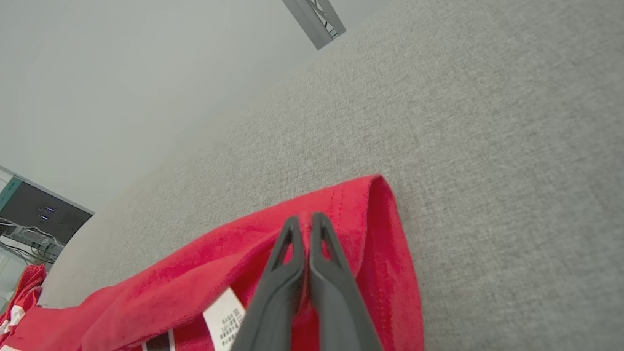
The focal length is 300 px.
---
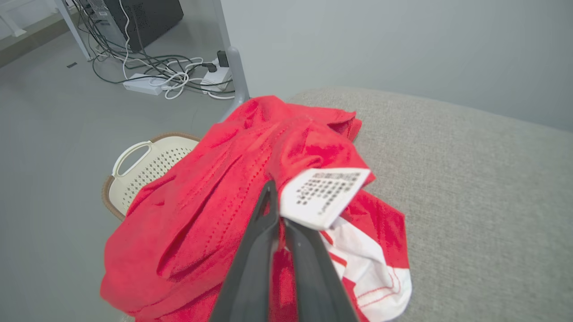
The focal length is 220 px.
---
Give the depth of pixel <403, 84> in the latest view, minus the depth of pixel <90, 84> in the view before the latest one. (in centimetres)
-19.2 centimeters

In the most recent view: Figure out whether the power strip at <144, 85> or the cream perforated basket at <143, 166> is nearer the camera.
the cream perforated basket

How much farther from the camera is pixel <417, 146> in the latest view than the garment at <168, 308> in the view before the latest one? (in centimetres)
6.1 centimeters

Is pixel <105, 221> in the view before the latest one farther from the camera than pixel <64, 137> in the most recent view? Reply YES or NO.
NO

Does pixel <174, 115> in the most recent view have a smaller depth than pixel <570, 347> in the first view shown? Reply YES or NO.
NO

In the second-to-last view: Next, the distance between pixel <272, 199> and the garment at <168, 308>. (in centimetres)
8.9 centimeters

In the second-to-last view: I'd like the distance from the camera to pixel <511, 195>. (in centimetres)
11.8 centimeters

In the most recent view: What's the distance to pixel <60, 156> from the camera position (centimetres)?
74.5 centimeters

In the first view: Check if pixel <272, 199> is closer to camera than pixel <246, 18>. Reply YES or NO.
YES

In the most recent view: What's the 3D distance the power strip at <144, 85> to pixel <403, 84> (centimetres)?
101.0 centimeters

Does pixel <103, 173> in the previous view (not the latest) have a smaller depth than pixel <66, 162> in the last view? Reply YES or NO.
NO

